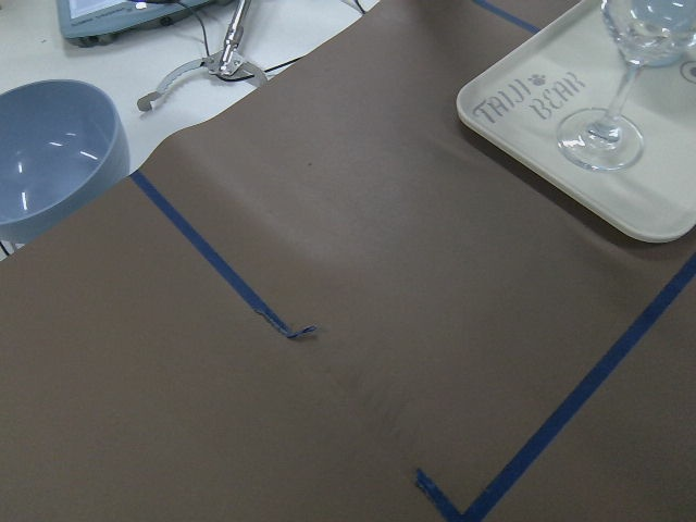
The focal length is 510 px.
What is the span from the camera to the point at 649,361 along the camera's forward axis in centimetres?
34.0

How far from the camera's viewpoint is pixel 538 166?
419 mm

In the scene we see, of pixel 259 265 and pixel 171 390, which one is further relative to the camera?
pixel 259 265

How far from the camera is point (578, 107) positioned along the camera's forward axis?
0.457 meters

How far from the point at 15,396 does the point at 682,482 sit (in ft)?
1.497

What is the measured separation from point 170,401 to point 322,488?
0.412 feet

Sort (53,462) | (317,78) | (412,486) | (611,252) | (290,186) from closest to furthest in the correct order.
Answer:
(412,486) → (53,462) → (611,252) → (290,186) → (317,78)

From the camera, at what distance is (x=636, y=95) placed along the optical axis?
0.457m

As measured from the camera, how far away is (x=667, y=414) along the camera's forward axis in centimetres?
32.3

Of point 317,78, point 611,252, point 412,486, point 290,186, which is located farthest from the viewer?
point 317,78

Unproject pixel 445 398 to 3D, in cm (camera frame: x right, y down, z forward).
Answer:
(6.6, 9.1, 34.3)

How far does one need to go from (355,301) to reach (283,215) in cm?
10.4

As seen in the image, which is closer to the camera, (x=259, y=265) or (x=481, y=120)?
(x=259, y=265)

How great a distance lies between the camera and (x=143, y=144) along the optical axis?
59.5 centimetres

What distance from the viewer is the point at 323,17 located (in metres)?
0.673

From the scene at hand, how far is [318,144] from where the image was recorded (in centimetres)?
46.9

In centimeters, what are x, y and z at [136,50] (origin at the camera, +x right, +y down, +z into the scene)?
(-28.9, -29.1, 68.8)

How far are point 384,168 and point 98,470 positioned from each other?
32.0 centimetres

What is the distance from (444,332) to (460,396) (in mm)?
47

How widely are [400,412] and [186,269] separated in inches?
8.16

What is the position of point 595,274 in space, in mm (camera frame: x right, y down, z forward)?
(184, 8, 376)

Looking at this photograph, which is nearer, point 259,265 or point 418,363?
point 418,363

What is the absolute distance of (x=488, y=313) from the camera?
1.212ft
